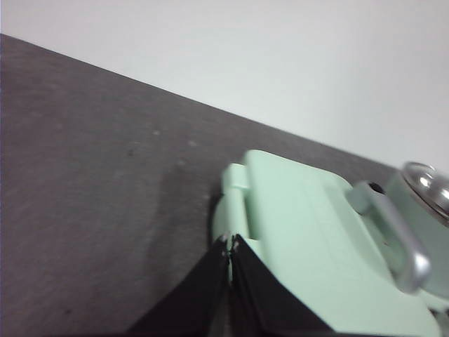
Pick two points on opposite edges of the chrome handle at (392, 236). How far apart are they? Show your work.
True size: about 13.4 cm
Opposite edges: (361, 182), (421, 285)
Size in pixels = sqrt((421 - 361)^2 + (285 - 182)^2) = 119 px
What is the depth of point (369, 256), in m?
0.326
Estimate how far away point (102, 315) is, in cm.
26.8
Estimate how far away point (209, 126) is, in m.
0.635
